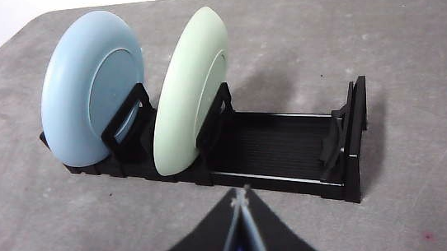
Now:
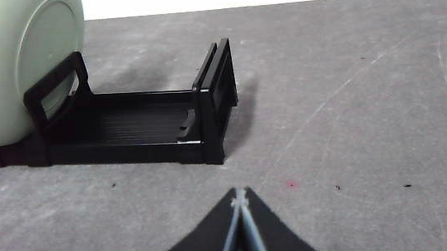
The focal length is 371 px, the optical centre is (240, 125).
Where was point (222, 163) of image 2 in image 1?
[359, 202]
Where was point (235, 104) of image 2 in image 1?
[365, 129]
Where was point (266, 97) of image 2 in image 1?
[396, 121]
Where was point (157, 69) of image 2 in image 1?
[282, 73]
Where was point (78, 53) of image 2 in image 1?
[225, 83]
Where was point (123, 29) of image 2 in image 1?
[239, 11]
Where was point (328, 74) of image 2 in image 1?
out of view
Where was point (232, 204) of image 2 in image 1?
on the gripper
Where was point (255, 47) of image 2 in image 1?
[379, 46]
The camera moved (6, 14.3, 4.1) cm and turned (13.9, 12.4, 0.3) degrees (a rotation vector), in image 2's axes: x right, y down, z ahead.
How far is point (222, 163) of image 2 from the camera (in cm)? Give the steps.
Same point in image 1: (359, 202)
Lens distortion: small
Corrected for the turn = (359, 202) rotated by (-13.9, -12.4, -0.3) degrees = (281, 297)
Disparity in y = 297 - 163 = 134 px
Pixels from centre = 297 - 125 = 172 px
Depth = (focal length · move down - pixels from centre · move ahead) / disparity = (371 · 14.3 - 172 · 4.1) / 134 = (5305.3 - 705.2) / 134 = 4600.1 / 134 = 34.3 cm
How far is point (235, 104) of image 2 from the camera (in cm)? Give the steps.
Same point in image 1: (365, 129)
Lens distortion: small
Corrected for the turn = (365, 129) rotated by (-13.9, -12.4, -0.3) degrees = (283, 219)
Disparity in y = 219 - 104 = 115 px
Pixels from centre = 219 - 125 = 94 px
Depth = (focal length · move down - pixels from centre · move ahead) / disparity = (371 · 14.3 - 94 · 4.1) / 115 = (5305.3 - 385.4) / 115 = 4919.9 / 115 = 42.8 cm
